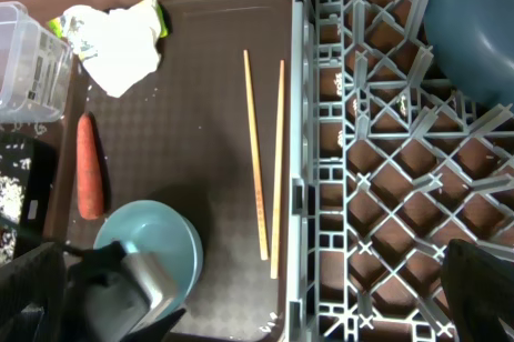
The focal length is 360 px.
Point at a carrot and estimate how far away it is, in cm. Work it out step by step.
Location: (90, 193)
Edge pixels: (86, 113), (91, 219)
Apparent size = sqrt((91 - 86)^2 + (219 - 113)^2) = 106 px
Real size: about 13.6 cm
Depth = focal length * real size / apparent size = 360 * 13.6 / 106 = 46.2 cm
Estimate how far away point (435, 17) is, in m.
0.310
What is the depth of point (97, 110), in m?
0.472
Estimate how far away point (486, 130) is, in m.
0.318
